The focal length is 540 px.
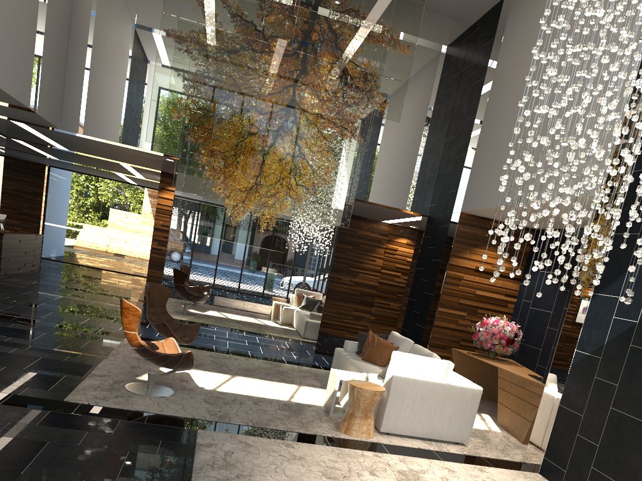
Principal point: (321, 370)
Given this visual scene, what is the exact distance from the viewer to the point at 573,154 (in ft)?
11.1

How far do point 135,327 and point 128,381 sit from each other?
2.70ft

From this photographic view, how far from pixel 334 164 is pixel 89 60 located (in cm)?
401

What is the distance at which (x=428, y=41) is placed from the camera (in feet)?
29.3

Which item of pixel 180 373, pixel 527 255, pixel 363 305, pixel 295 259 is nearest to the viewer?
pixel 180 373

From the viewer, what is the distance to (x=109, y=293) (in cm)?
1221

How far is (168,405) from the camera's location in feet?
17.2

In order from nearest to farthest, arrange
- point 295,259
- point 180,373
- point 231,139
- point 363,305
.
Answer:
point 180,373 < point 231,139 < point 295,259 < point 363,305

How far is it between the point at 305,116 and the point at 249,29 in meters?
1.35

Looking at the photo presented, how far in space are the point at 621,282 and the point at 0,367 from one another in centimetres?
591

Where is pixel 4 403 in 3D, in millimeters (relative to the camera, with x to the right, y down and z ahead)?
(-2614, 276, 4459)

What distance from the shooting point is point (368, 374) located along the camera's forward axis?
664 centimetres

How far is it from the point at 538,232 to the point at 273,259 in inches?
170

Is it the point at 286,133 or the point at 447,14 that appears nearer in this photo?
the point at 286,133

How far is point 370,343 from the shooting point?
7.67 metres

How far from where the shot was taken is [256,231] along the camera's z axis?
827 cm

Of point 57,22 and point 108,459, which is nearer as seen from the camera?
point 108,459

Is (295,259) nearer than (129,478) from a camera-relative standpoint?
No

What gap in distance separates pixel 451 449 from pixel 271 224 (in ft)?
14.9

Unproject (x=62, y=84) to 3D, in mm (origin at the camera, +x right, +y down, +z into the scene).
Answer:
(-3871, -4276, 8093)

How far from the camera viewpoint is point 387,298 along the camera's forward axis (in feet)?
42.2

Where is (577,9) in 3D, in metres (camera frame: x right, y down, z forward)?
(1.57, -2.21, 3.31)

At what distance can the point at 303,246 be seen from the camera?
935 cm
